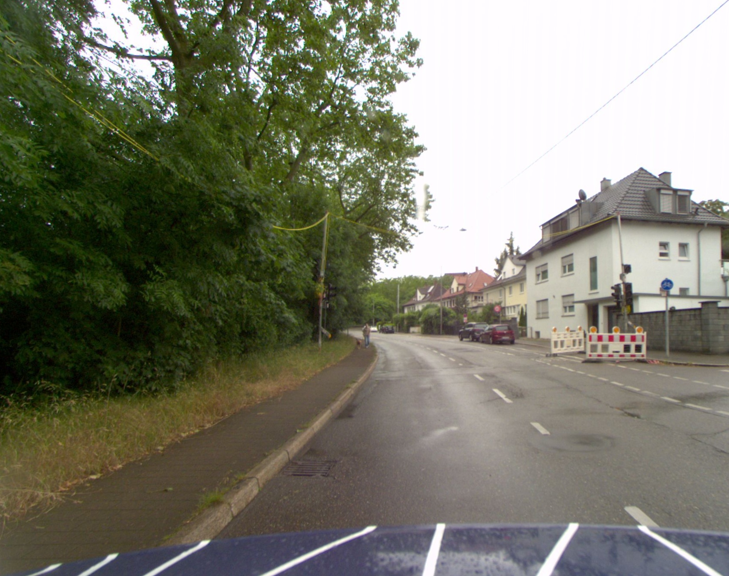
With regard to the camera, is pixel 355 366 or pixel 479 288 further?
pixel 479 288

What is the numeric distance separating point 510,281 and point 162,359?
164 feet

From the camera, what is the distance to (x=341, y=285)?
18.6 metres

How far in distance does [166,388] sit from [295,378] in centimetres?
296

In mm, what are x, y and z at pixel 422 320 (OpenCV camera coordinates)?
(9633, 5232, 62176)

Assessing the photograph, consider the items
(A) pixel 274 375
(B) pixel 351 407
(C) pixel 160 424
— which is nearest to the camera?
(C) pixel 160 424

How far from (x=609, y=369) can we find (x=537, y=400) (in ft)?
18.8

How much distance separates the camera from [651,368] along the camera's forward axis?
1132 centimetres

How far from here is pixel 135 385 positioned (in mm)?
7555

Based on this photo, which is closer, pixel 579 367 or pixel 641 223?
pixel 579 367

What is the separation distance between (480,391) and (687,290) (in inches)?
848

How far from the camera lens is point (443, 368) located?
46.8 feet

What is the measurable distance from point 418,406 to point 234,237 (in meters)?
4.53

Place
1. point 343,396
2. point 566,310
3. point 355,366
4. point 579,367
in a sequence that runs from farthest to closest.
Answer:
point 566,310
point 355,366
point 579,367
point 343,396

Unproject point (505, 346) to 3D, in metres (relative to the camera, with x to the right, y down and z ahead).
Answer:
(9.35, 3.80, 24.27)

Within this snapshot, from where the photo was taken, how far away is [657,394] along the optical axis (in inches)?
296

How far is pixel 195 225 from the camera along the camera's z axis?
6550 millimetres

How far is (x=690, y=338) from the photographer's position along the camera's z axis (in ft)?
42.1

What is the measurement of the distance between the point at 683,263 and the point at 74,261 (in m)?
28.3

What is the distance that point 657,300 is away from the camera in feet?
58.8

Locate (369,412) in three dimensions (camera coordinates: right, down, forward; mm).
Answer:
(154, 2426, 7594)

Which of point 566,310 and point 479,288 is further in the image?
point 479,288

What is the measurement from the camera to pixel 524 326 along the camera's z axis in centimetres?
3693
